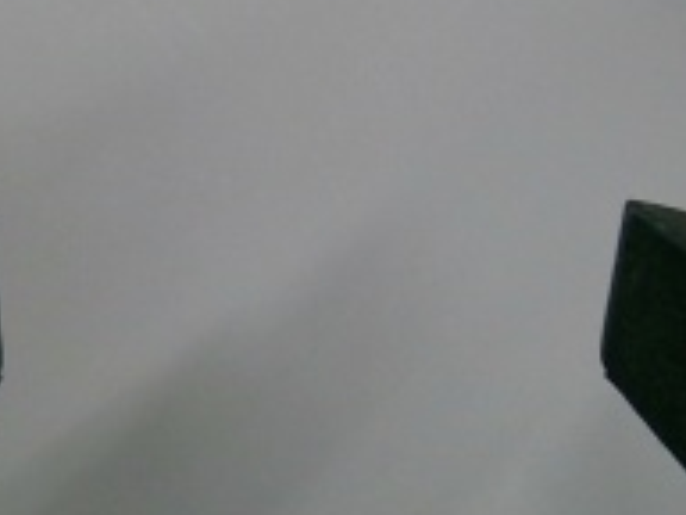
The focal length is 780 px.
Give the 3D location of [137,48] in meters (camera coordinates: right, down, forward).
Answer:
(-0.050, -0.051, 0.179)

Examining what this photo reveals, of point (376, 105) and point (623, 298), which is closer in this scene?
point (623, 298)

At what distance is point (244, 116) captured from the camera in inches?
6.83

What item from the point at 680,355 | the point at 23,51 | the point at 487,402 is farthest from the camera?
the point at 23,51

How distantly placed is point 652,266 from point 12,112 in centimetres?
13.2

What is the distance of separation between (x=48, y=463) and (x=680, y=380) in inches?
3.76

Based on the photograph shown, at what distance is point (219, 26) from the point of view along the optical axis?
0.187 metres

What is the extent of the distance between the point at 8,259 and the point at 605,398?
0.380 feet

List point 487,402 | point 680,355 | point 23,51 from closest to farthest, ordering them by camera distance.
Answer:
point 680,355, point 487,402, point 23,51

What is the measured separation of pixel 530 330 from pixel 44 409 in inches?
3.63

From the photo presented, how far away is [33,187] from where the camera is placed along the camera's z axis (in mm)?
154

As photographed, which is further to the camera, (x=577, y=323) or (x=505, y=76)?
(x=505, y=76)

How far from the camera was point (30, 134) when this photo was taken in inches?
6.35

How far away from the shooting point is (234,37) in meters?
0.186

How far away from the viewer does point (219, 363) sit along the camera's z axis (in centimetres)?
14.2

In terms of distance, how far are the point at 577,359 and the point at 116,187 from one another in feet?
0.317

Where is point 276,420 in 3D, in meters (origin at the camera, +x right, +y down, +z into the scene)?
(-0.012, 0.029, 0.139)

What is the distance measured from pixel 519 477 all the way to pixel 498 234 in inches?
1.96

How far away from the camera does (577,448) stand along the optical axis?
5.77 inches

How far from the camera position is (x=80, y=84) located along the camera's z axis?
17.1cm

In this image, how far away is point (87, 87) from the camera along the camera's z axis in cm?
17.1

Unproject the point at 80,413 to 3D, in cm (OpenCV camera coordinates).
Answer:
(-4.6, 2.7, 13.3)

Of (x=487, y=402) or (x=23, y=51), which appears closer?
(x=487, y=402)
